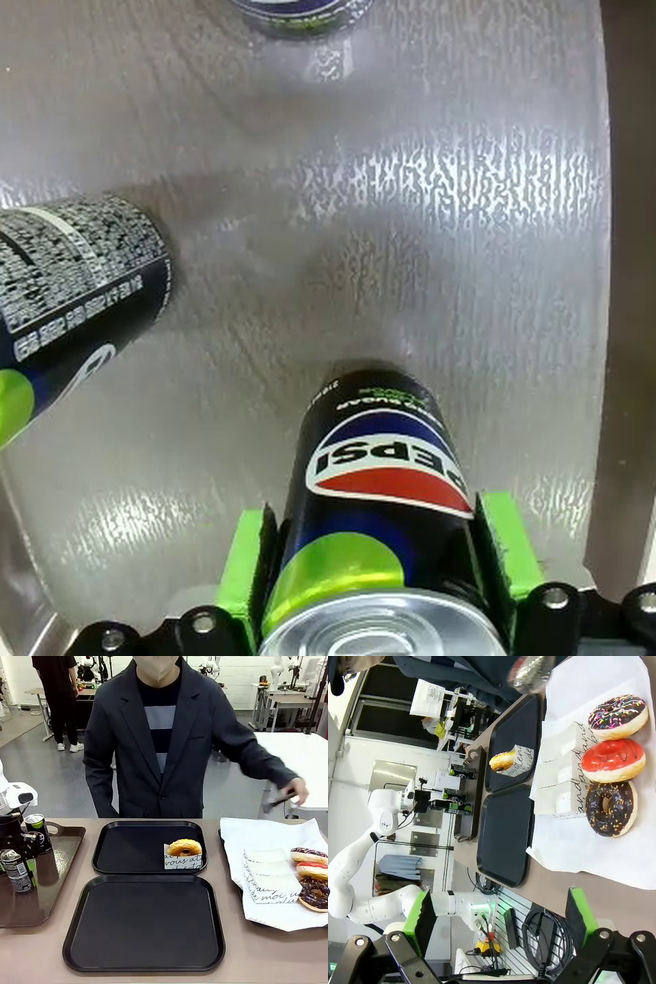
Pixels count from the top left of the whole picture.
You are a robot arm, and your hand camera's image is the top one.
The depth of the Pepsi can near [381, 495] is 12.0 cm.
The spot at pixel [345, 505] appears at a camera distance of 11.8 cm.
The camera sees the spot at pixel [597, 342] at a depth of 20.9 cm.
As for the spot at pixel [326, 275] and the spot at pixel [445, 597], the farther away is the spot at pixel [326, 275].
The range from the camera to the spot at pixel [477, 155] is 19.2 cm.
